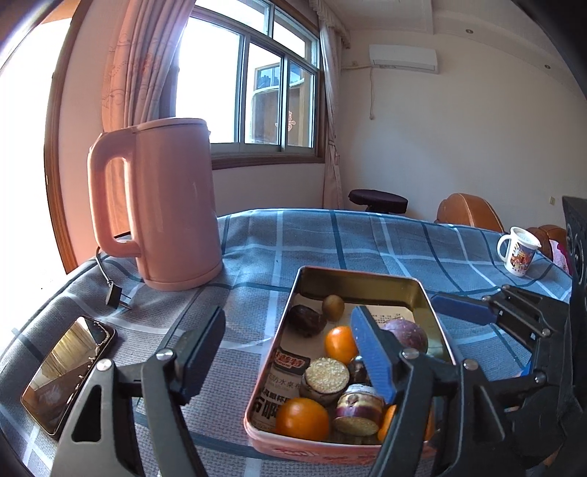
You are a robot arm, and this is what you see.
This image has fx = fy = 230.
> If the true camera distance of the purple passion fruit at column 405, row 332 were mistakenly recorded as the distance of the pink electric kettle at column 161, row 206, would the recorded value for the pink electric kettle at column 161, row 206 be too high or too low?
too low
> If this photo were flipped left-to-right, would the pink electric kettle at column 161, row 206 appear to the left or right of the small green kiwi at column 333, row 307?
right
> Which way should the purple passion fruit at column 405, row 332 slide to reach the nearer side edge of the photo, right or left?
right
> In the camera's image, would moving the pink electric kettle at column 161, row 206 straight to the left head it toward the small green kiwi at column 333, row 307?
no
